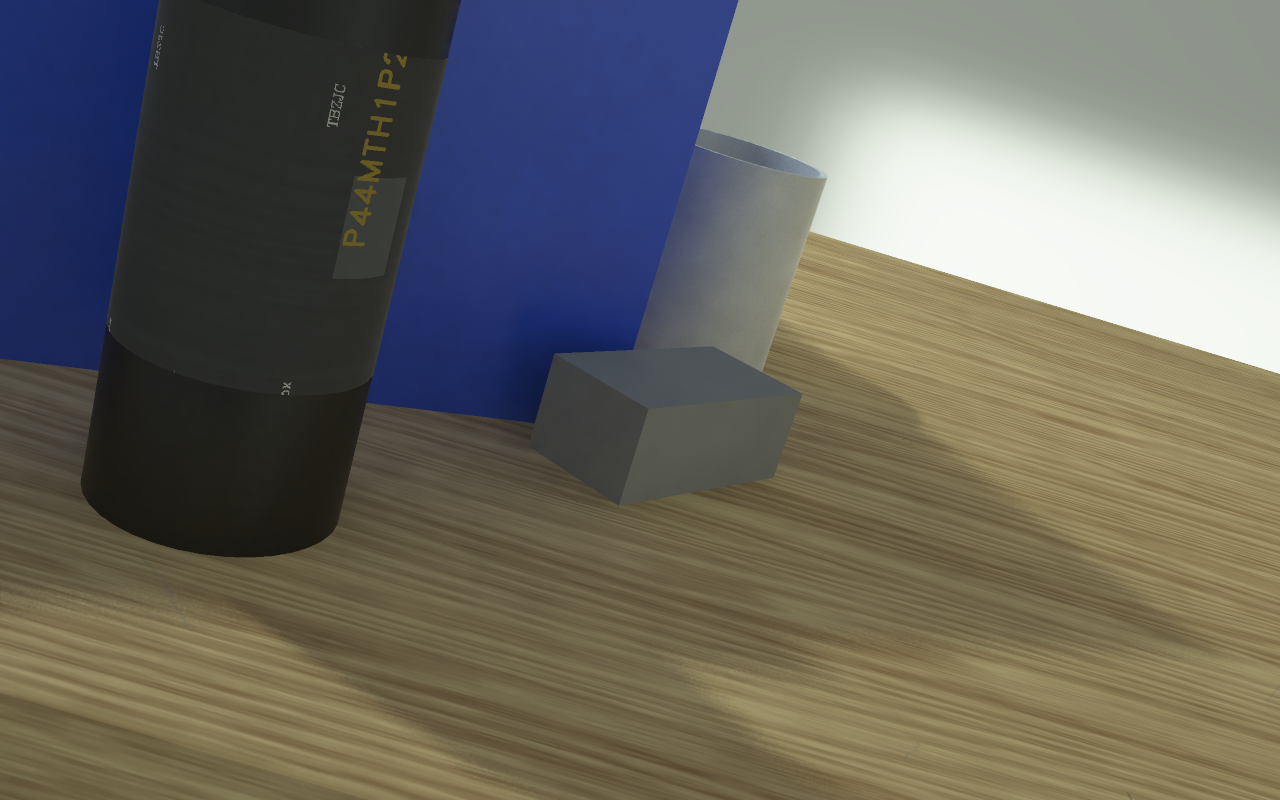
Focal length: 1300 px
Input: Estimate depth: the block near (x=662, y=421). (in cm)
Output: roughly 37.5 cm
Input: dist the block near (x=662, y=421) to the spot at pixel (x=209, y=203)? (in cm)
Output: roughly 15.4 cm
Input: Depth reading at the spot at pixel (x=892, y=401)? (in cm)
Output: roughly 57.0 cm
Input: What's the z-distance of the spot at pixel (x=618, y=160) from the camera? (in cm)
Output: roughly 39.4 cm
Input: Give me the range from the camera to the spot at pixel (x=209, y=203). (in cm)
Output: roughly 26.1 cm
